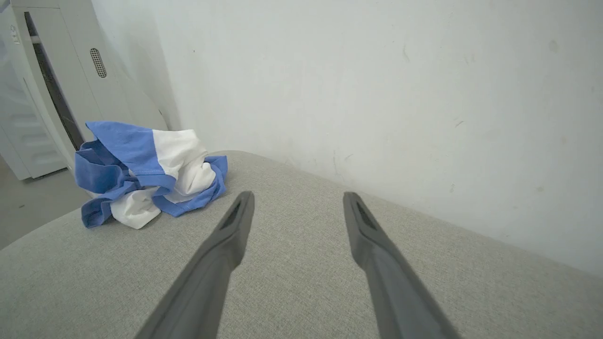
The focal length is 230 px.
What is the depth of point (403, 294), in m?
0.060
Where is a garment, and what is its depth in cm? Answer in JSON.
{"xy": [149, 170], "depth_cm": 32.8}
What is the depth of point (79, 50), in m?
0.652
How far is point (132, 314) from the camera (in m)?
0.220
